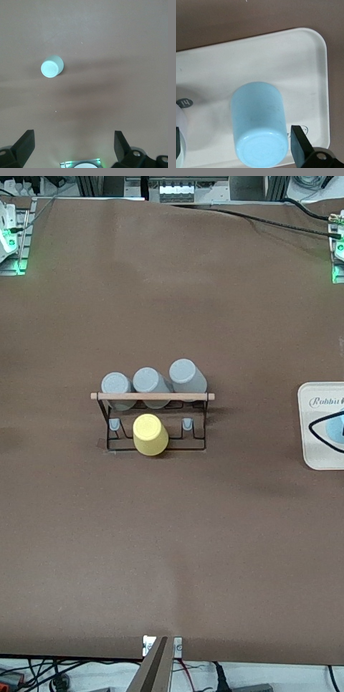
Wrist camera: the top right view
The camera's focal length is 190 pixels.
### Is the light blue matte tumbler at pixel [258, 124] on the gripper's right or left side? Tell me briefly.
Right, judging by the image.

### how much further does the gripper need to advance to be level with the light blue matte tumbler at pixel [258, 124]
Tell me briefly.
Looks like 0.031 meters.

